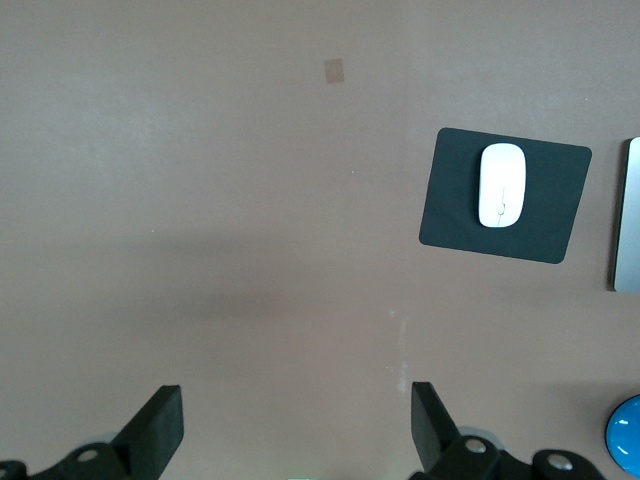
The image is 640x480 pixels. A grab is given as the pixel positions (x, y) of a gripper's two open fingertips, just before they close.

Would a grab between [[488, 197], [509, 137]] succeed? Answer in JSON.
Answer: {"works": false, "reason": "finger_hits_object"}

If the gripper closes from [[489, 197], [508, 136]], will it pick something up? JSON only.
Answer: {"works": false, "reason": "finger_hits_object"}

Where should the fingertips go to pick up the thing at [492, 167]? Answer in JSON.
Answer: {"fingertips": [[466, 187], [528, 178]]}

